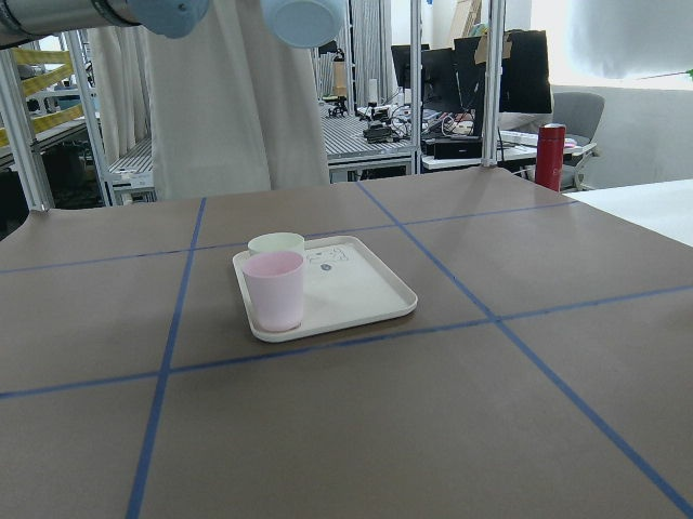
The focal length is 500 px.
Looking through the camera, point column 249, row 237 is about 970 mm away.
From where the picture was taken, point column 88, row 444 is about 456 mm away.
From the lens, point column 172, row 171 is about 1748 mm away.
